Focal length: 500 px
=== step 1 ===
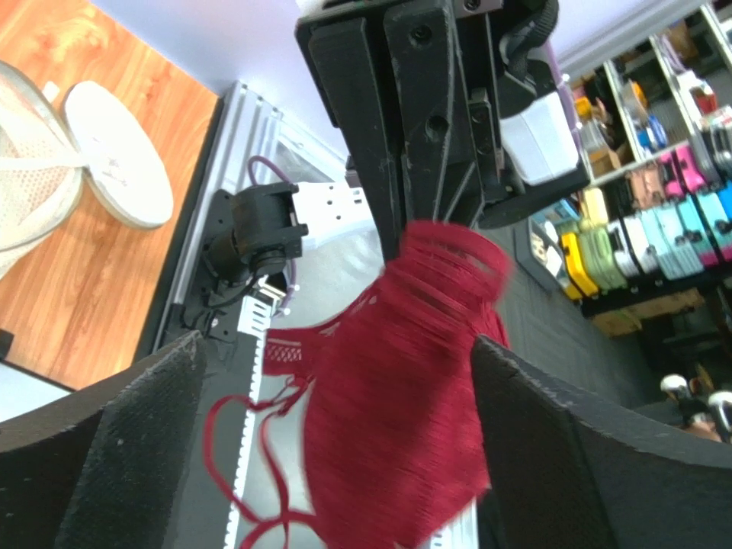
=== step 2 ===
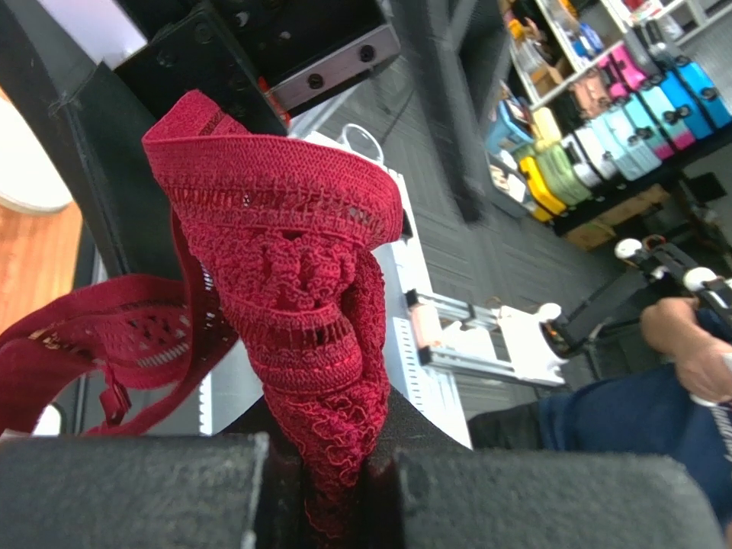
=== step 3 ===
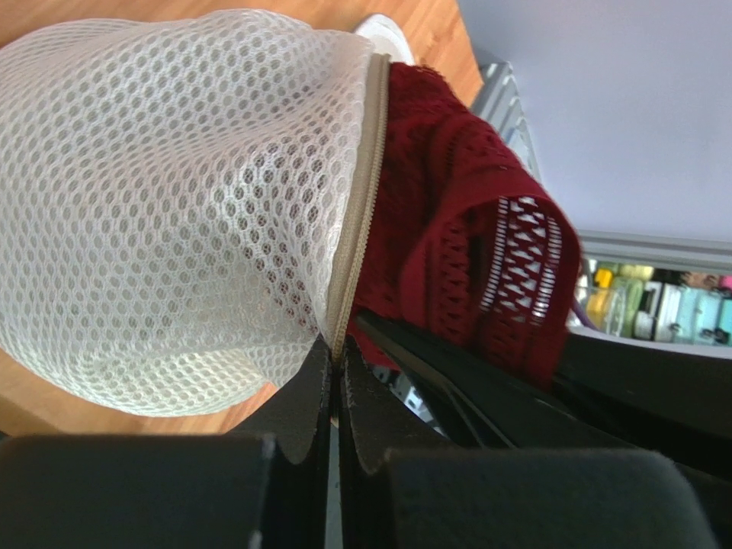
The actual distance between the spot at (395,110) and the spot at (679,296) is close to 415.2 cm.
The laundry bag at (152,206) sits 12.3 cm from the camera.
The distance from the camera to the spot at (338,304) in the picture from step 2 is 7.4 cm.
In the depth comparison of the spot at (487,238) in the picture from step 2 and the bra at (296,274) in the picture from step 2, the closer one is the bra at (296,274) in the picture from step 2.
